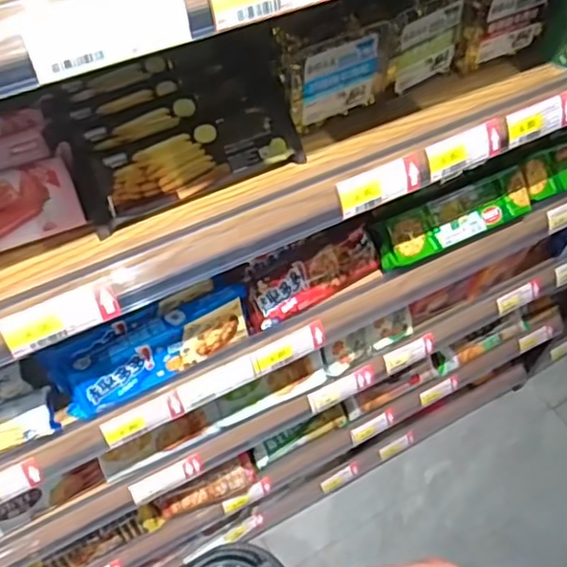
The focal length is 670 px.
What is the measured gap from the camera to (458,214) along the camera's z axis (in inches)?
34.63

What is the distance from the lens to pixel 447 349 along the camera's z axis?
1.291m

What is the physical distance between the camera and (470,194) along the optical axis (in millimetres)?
884

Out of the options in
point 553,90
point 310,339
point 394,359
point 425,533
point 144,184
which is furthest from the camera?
point 425,533

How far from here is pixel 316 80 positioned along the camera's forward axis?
621 mm

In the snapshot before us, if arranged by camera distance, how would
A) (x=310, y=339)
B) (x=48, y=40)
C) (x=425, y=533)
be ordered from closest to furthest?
(x=48, y=40) < (x=310, y=339) < (x=425, y=533)

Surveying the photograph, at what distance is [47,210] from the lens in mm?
564

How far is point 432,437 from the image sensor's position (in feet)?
5.130

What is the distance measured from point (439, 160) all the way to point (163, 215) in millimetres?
288

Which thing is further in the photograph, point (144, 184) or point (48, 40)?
point (144, 184)

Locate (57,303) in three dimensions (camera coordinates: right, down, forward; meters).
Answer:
(-0.185, 0.016, 0.554)

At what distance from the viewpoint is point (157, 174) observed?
0.587 meters

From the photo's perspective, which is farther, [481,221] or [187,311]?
[481,221]

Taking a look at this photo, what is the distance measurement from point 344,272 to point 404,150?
0.223 m

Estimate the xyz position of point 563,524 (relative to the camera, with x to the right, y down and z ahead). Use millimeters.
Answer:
(669, 575, 1619)

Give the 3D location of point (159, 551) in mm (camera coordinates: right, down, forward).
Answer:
(-236, 508, 1290)

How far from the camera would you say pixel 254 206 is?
2.040 feet

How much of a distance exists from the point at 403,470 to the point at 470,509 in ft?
0.689

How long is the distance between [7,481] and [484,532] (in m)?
1.236

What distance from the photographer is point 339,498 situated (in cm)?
147.5

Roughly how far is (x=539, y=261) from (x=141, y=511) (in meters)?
0.798

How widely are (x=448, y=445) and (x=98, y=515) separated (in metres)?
0.915

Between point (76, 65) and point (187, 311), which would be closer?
point (76, 65)
